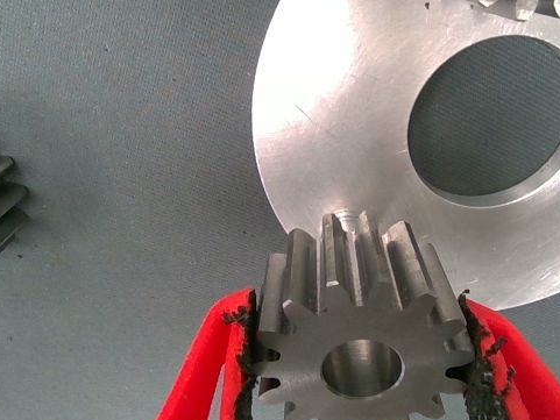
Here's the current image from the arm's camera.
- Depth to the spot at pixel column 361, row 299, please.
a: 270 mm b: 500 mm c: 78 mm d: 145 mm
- c: 78 mm
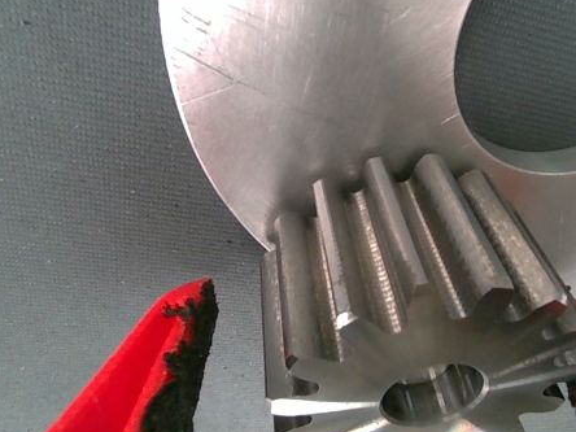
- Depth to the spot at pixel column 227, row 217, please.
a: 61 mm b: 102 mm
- b: 102 mm
